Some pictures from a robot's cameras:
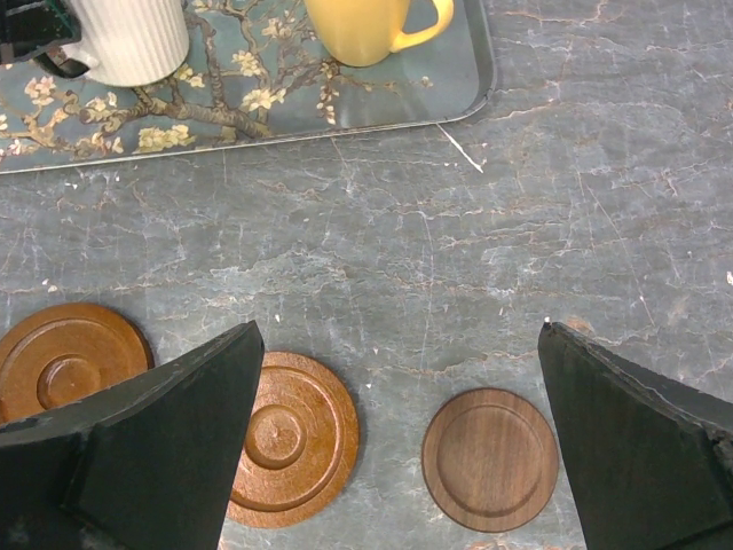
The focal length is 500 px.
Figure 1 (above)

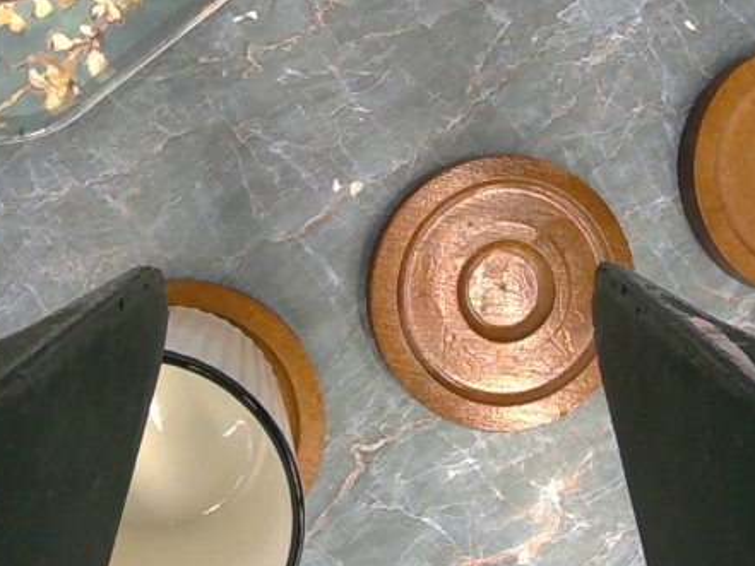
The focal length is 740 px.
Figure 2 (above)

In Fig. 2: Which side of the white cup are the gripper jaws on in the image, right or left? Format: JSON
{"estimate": "right"}
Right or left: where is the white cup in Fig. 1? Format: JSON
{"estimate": "left"}
